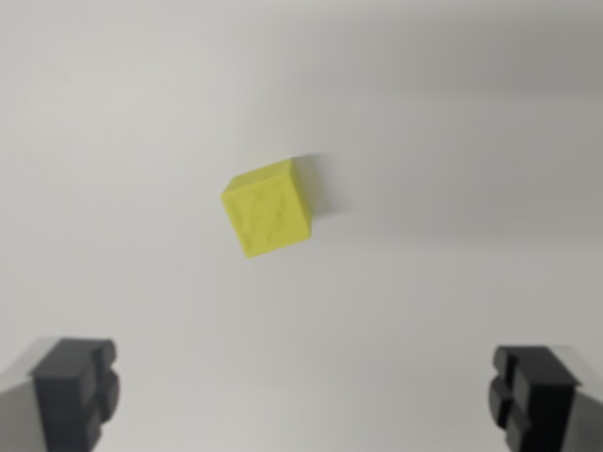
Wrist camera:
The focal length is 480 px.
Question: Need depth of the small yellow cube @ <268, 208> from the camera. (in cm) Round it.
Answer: 35 cm.

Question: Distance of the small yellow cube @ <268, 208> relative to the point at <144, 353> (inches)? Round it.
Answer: 9 in.

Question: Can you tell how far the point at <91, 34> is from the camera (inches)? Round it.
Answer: 15 in.

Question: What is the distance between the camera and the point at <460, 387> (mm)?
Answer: 459 mm.

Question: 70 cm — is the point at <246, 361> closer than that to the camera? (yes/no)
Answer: Yes.

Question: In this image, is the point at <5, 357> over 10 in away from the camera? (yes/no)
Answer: Yes.

